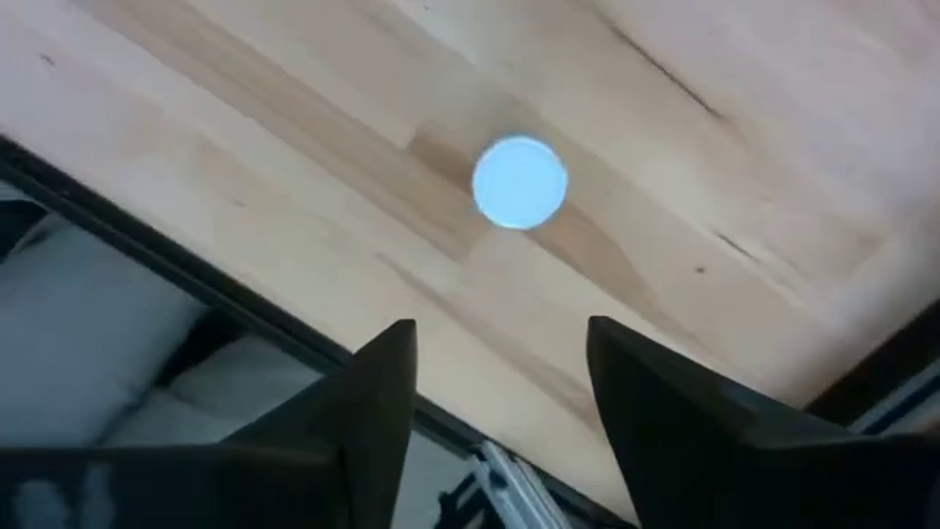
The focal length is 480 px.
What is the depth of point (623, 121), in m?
0.187
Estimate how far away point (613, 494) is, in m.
0.251
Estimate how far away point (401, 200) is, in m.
0.210
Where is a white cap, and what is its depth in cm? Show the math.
Pixel: (520, 174)
Edges: (486, 216), (551, 150)
Span in the image = √((551 - 486)² + (216 - 150)²) = 93 px
True span ≈ 2.6 cm
Distance from the camera = focal length · true span / span in the image = 480 · 2.6 / 93 = 13.4 cm
